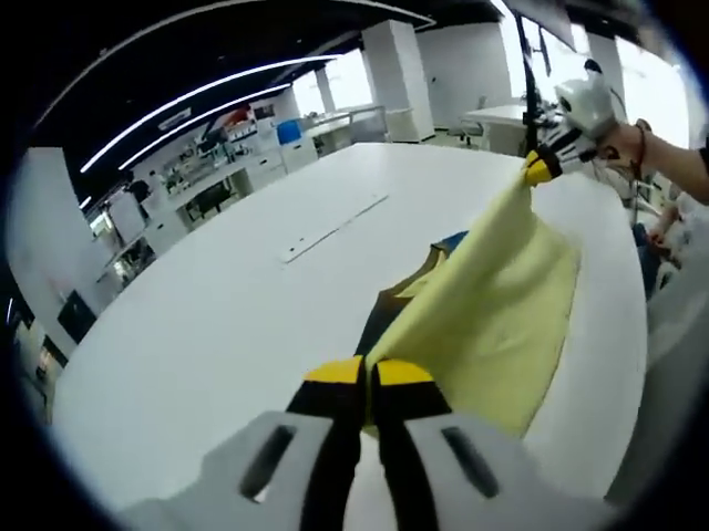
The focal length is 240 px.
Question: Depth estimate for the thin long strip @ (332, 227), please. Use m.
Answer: That's 0.465 m.

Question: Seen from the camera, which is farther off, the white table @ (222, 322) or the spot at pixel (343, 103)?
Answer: The spot at pixel (343, 103) sits farther back.

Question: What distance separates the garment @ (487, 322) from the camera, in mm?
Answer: 200 mm, roughly.

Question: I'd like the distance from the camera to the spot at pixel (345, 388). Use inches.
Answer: 3.3 in.

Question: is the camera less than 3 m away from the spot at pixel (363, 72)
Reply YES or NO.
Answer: NO.

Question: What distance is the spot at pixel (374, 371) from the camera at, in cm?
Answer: Roughly 10.7 cm from the viewpoint.

